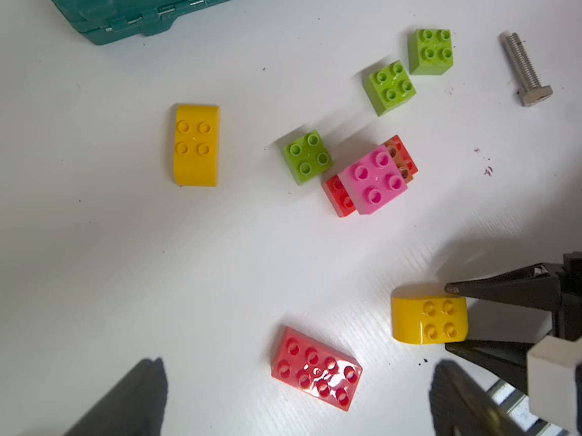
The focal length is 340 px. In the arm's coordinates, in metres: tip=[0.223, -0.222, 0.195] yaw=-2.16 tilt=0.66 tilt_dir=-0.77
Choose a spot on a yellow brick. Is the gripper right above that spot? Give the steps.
Yellow brick: pixel (196, 120)
Where the gripper would land: (267, 295)
Gap right in the image ≈ -0.058 m
Gap up in the image ≈ 0.127 m
Image right, in the arm's axes = (cos(yaw), sin(yaw)) = (cos(-2.16), sin(-2.16)) = (-0.556, -0.831)
Image up, in the arm's axes = (-sin(yaw), cos(yaw)) = (0.831, -0.556)
Move = gap right × image right + gap up × image up = -0.058 × (-0.556, -0.831) + 0.127 × (0.831, -0.556) = (0.138, -0.022) m
Goal = tip + move = (0.223, -0.222) + (0.138, -0.022) = (0.361, -0.244) m
Length of the move = √(0.138² + (-0.022)²) = 0.140 m
Lined up (within 0.02 m)? 0.140 ≥ 0.02, so no
